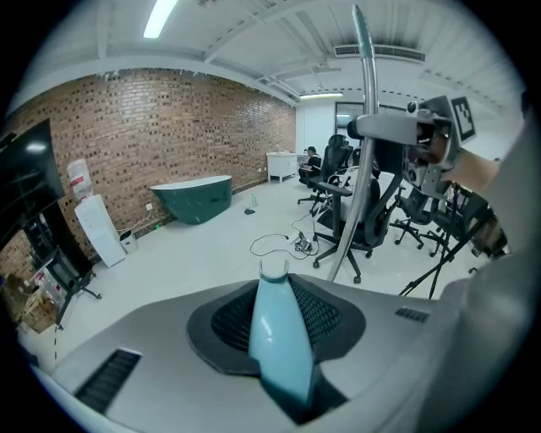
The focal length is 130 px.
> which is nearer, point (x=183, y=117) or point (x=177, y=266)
Point (x=177, y=266).
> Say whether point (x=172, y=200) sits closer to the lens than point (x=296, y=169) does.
Yes.
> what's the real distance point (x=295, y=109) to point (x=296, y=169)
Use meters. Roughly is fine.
2.2 m.
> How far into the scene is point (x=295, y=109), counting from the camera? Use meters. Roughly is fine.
3.6 m.
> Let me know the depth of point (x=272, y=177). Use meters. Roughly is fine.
3.6 m.
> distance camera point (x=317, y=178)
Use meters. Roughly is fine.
1.9 m.
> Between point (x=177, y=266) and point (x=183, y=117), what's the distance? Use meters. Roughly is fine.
2.0 m.
